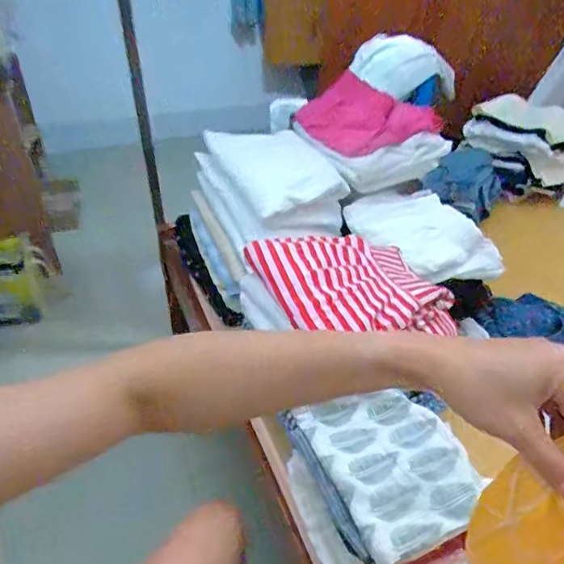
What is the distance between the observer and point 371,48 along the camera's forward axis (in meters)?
1.553

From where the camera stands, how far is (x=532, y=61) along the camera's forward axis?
1.562m

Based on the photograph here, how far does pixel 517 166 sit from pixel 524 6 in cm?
63.7

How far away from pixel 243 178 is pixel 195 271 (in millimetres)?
242

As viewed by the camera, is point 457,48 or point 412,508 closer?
point 412,508

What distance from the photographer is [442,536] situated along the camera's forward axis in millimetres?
479

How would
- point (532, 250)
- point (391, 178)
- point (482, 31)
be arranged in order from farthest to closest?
point (482, 31) → point (532, 250) → point (391, 178)

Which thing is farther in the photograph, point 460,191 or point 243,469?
point 460,191

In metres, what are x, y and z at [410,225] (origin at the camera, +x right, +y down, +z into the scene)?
(0.215, -0.094, 0.802)

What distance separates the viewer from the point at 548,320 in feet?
2.659

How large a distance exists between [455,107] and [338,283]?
131.7 cm

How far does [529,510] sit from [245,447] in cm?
37.6

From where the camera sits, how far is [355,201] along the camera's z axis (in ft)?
2.804

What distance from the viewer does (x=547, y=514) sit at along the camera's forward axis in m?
0.306

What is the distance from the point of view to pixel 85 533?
0.581m

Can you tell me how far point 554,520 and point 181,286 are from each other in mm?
841

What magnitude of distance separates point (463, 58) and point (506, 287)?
3.036 feet

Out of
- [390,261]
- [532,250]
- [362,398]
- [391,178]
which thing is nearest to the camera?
[362,398]

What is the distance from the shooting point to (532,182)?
3.815 ft

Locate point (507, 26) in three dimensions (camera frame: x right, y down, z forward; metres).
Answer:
(0.703, -0.799, 1.489)

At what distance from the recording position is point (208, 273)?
0.953m

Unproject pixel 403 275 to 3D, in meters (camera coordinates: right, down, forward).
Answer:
(0.168, -0.008, 0.657)

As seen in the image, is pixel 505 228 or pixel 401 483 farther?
pixel 505 228
